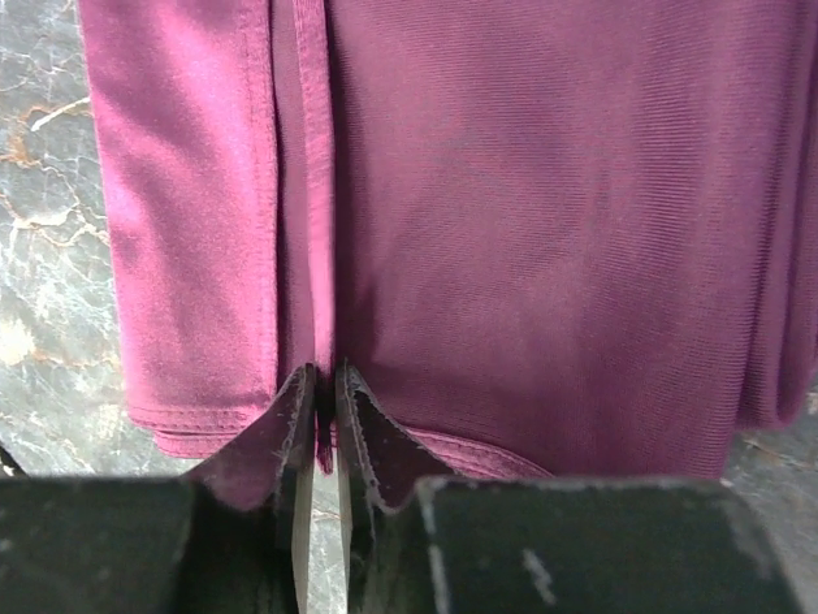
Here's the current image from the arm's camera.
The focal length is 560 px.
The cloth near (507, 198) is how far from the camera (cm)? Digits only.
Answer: 12.4
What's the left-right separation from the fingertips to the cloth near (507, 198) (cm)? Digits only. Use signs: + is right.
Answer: 4.1
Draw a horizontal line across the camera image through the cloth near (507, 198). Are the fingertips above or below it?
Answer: below
